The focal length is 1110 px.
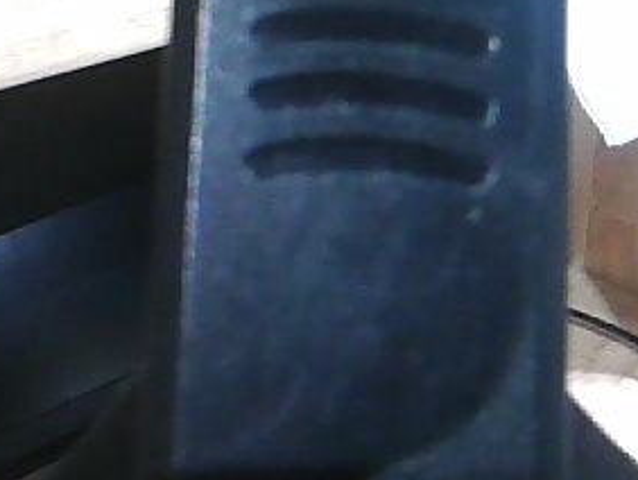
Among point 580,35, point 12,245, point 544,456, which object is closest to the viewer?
point 544,456

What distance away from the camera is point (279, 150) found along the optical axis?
0.280 feet

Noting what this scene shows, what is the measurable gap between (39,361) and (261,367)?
0.563 meters

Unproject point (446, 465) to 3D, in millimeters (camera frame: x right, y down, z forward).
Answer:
(9, 16, 81)

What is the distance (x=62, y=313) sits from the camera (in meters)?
0.626

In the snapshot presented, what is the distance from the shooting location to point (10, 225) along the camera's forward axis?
0.598 m

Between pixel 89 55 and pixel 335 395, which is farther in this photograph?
pixel 89 55

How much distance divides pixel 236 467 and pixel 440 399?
0.050ft

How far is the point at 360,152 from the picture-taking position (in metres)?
0.086

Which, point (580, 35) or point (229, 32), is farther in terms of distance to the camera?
point (580, 35)

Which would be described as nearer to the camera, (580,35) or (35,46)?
(35,46)

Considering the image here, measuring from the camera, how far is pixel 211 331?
8.2cm

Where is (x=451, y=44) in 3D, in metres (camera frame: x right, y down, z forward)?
(0.011, -0.016, 0.088)

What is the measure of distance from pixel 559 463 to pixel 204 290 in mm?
28

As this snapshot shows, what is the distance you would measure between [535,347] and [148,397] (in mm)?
29

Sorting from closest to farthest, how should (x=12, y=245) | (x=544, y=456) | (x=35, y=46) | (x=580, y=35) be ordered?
1. (x=544, y=456)
2. (x=35, y=46)
3. (x=580, y=35)
4. (x=12, y=245)

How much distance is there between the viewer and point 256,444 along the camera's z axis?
0.080 m

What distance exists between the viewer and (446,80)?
0.286 ft

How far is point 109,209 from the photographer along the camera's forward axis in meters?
0.633

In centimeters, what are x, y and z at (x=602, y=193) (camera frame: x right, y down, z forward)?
(19.8, -3.2, 77.2)

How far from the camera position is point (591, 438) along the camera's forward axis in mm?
88
